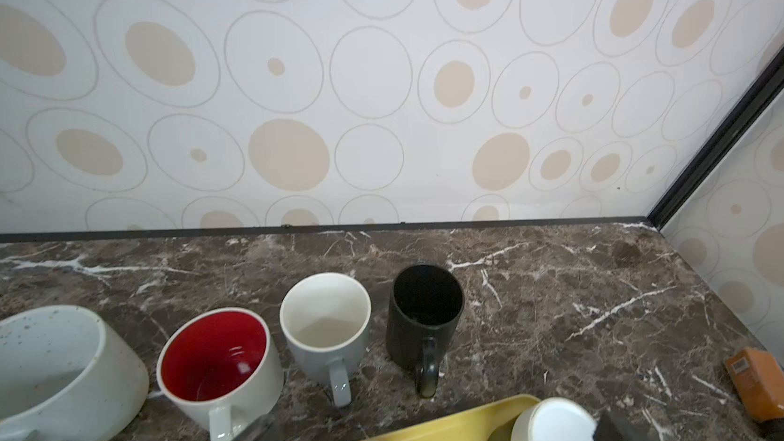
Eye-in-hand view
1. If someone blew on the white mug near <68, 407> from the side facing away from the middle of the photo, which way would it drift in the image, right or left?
right
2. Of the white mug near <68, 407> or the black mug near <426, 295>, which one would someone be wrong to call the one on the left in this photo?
the black mug
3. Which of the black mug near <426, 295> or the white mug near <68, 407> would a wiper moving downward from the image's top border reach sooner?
the black mug
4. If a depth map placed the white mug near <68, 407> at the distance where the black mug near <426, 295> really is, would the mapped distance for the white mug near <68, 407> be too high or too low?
too high
